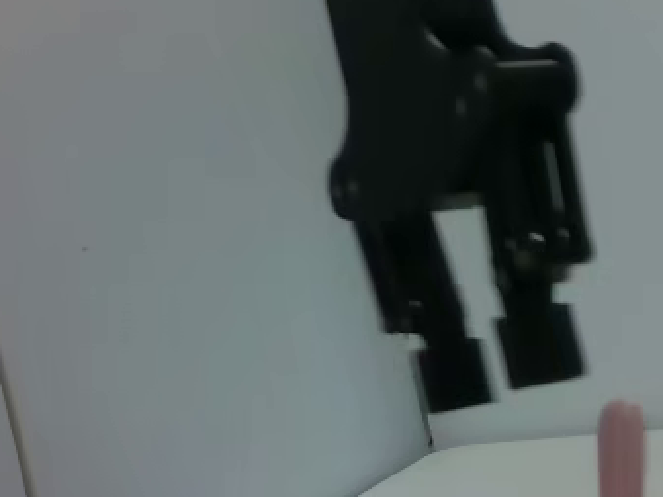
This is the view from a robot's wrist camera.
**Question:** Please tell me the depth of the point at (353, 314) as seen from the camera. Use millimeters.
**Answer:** 886 mm

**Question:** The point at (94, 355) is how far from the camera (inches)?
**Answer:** 26.4 in

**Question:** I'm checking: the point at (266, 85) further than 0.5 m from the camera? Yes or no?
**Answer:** yes

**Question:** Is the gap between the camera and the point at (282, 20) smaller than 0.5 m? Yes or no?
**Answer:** no

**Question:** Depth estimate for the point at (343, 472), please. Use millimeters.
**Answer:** 844 mm

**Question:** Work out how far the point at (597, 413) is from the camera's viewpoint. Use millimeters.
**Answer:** 861 mm

